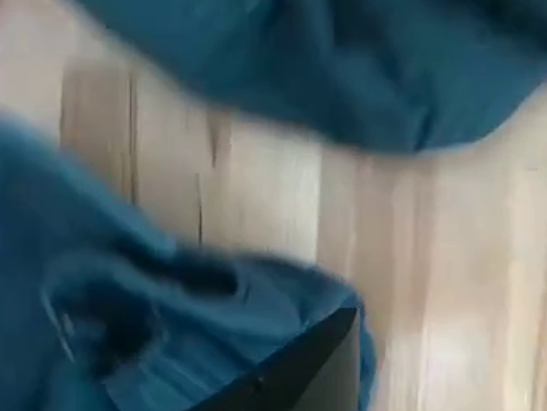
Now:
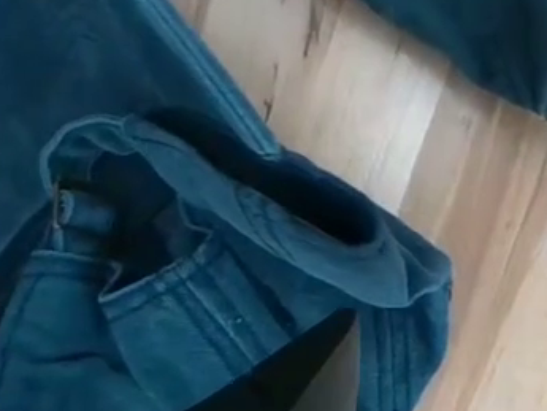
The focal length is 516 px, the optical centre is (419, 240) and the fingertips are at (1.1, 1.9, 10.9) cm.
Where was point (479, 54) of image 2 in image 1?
[329, 126]
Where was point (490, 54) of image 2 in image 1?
[337, 123]
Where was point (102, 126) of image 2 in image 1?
[76, 262]
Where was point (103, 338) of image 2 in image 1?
out of view
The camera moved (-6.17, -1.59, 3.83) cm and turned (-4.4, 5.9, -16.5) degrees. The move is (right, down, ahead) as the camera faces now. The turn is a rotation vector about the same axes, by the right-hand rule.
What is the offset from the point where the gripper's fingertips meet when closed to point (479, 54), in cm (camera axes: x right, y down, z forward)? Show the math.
Same point in image 1: (329, 126)
Lens distortion: small
With the camera's turn undone = (329, 126) rotated by (4.4, -5.9, 16.5) degrees = (315, 52)
Disparity in x = 315 - 479 = -164 px
Pixels from centre = 315 - 419 = -104 px
Depth = (focal length · move right - pixels from centre · move ahead) / disparity = (516 · (-6.17) - (-104) · 3.83) / (-164) = (-3183.72 - (-398.32)) / (-164) = -2785.4 / (-164) = 17.0 cm
Right of the camera = (x - centre x) · depth / focal length = (479 - 419) · 17.0 / 516 = 2.0 cm
Down from the camera = (y - centre y) · depth / focal length = (54 - 240) · 17.0 / 516 = -6.1 cm
From the fingertips = (right, down, depth) - fingertips = (2.0, -6.1, 17.0) - (1.1, 1.9, 10.9) = (0.9, -8.0, 6.1) cm
Is that point where the fingertips would close? no
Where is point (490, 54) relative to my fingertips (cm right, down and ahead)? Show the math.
Same point in image 1: (337, 123)
Lens distortion: small
With the camera's turn undone = (337, 123) rotated by (4.4, -5.9, 16.5) degrees = (324, 51)
Disparity in x = 324 - 490 = -166 px
Pixels from centre = 324 - 419 = -95 px
Depth = (focal length · move right - pixels from centre · move ahead) / disparity = (516 · (-6.17) - (-95) · 3.83) / (-166) = (-3183.72 - (-363.85)) / (-166) = -2819.87 / (-166) = 17.0 cm
Right of the camera = (x - centre x) · depth / focal length = (490 - 419) · 17.0 / 516 = 2.3 cm
Down from the camera = (y - centre y) · depth / focal length = (54 - 240) · 17.0 / 516 = -6.1 cm
From the fingertips = (right, down, depth) - fingertips = (2.3, -6.1, 17.0) - (1.1, 1.9, 10.9) = (1.2, -8.0, 6.1) cm
Is that point where the fingertips would close? no
